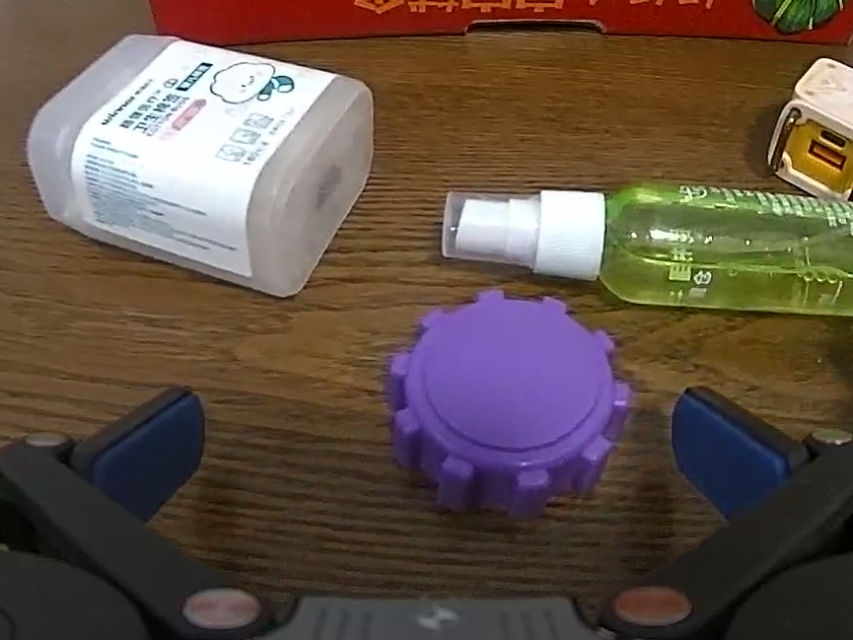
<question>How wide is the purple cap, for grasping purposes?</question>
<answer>about 5.2 cm</answer>
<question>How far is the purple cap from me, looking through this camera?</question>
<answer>about 14.6 cm</answer>
